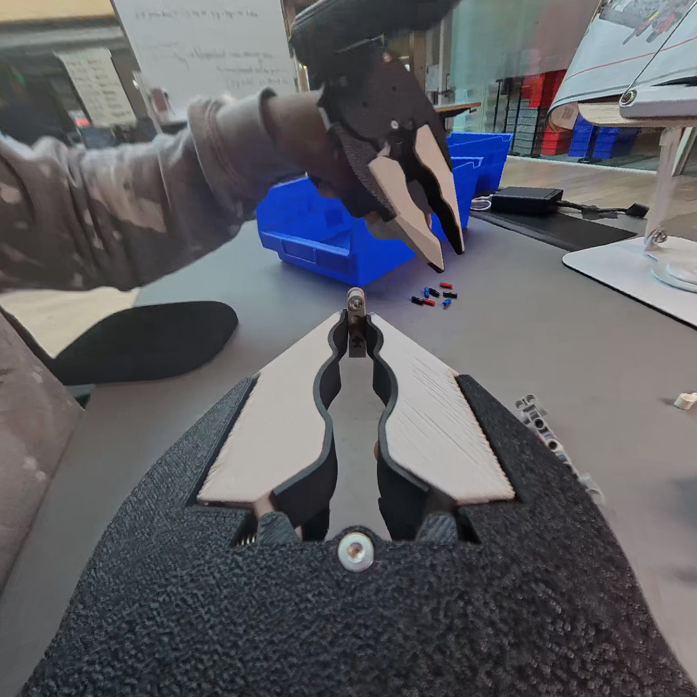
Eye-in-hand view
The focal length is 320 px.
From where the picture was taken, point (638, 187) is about 276 cm away.
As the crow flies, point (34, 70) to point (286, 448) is 609 cm.
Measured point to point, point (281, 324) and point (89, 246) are 19 cm apart.
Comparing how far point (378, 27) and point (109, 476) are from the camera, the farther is point (109, 476).
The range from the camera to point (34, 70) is 379 cm.
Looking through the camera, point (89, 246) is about 31 cm away.
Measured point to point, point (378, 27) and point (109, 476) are 33 cm apart.
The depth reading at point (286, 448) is 7 cm.
